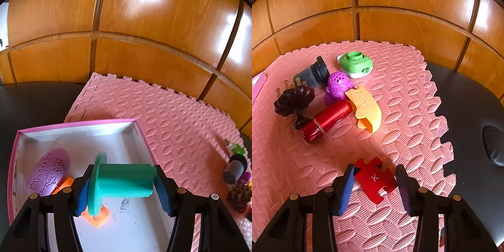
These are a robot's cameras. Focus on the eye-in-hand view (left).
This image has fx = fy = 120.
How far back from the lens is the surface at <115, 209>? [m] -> Approximately 0.11 meters.
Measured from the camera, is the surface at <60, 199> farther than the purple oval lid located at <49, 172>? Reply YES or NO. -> NO.
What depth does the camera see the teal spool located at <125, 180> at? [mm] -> Approximately 93 millimeters.
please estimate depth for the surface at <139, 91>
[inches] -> Approximately 12 inches.
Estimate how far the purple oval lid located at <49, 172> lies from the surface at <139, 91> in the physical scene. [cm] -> Approximately 26 centimeters.
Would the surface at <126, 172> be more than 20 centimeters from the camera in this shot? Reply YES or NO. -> NO.
